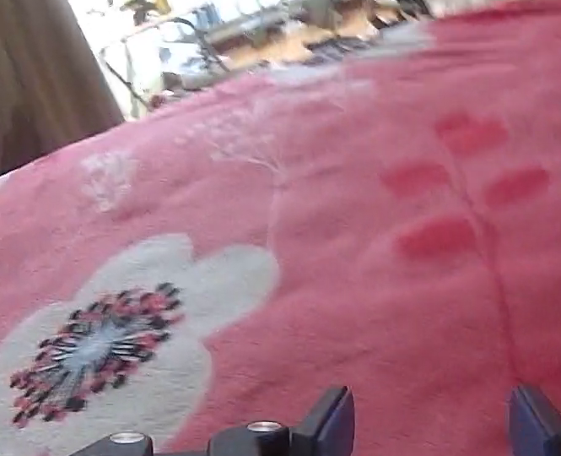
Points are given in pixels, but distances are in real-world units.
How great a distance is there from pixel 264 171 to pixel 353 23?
6.656ft

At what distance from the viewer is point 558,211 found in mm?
340

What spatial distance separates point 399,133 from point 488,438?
329 mm

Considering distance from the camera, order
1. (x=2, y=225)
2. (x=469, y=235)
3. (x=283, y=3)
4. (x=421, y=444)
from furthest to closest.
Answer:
(x=283, y=3), (x=2, y=225), (x=469, y=235), (x=421, y=444)

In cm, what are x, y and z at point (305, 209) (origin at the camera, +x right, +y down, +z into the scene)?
(1.8, -1.3, 45.9)

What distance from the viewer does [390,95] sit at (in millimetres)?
579

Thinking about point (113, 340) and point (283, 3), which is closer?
point (113, 340)

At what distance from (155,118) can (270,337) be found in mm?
513

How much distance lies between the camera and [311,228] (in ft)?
1.420

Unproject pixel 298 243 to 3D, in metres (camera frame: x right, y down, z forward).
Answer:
(0.012, 0.010, 0.421)

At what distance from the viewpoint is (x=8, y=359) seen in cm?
44.3

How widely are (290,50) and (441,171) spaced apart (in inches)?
102.29

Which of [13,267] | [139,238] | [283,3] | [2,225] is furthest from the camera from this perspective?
[283,3]

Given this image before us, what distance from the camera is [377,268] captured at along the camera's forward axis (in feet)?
1.190

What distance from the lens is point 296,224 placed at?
0.446 metres

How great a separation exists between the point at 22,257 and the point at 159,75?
257.5cm

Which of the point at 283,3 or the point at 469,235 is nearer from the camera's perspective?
the point at 469,235

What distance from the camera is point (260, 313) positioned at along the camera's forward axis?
14.34 inches

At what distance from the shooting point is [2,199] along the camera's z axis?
769mm

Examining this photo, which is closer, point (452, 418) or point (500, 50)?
point (452, 418)

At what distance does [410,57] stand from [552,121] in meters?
0.240

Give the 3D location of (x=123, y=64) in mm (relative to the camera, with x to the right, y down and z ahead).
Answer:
(-640, -633, 2386)

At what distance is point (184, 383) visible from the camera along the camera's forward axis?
333 millimetres
